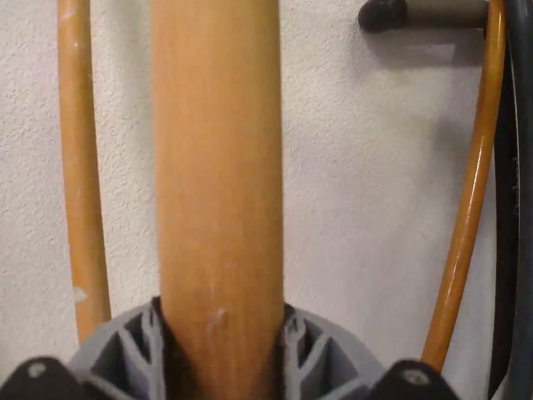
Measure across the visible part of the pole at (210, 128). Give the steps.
Actual size ≈ 3.4 cm
Edges: (155, 130), (282, 127)
Apparent size = √((282 − 155)² + (130 − 127)²) = 127 px
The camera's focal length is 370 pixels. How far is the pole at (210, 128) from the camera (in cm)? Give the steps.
Depth = focal length × actual size ÷ apparent size = 370 × 3.4 ÷ 127 = 9.9 cm
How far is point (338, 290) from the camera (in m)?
0.436
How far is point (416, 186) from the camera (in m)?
0.445
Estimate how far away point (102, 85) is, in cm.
33.2
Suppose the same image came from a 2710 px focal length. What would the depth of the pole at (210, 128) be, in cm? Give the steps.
Depth = focal length × actual size ÷ apparent size = 2710 × 3.4 ÷ 127 = 72.6 cm
